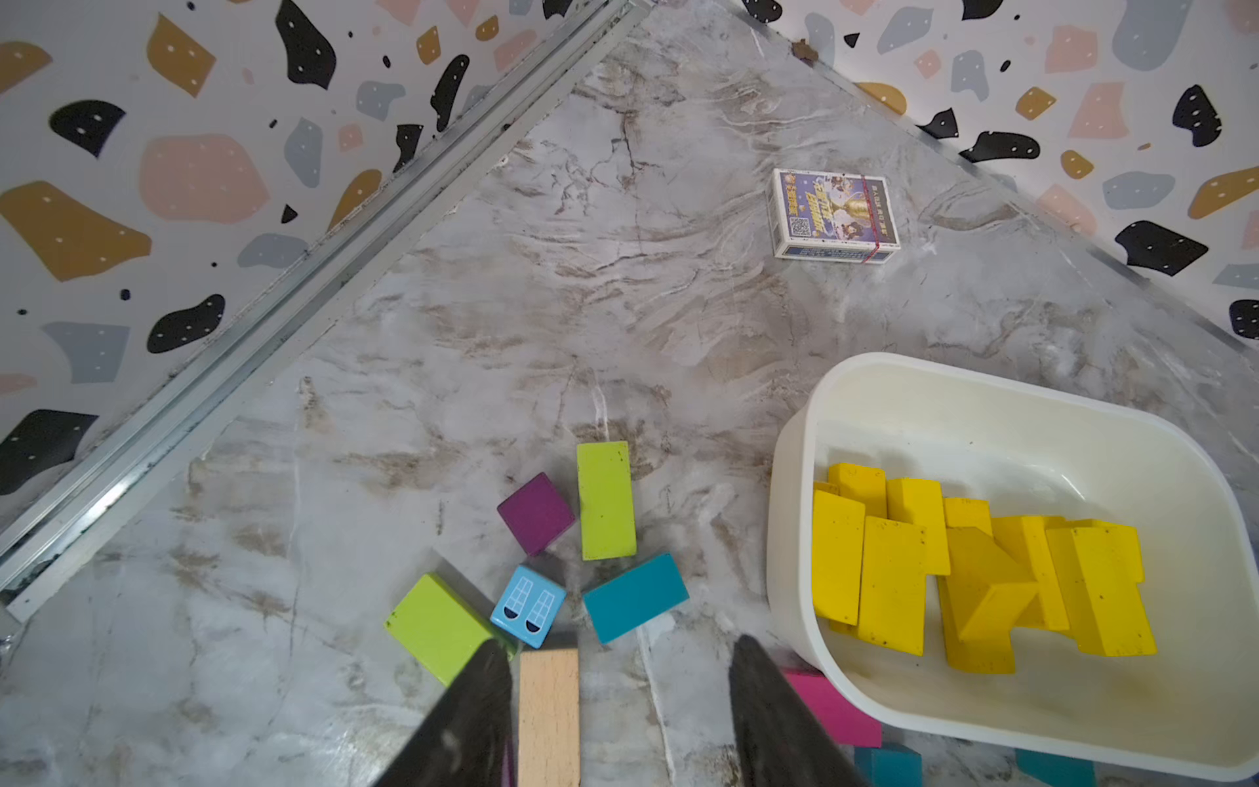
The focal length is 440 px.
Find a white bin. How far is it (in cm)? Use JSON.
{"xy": [1033, 449], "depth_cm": 27.6}
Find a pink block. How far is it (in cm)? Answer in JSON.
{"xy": [854, 730], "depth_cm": 22.7}
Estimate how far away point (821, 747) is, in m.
0.066
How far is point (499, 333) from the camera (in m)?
0.273
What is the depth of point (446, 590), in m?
0.220
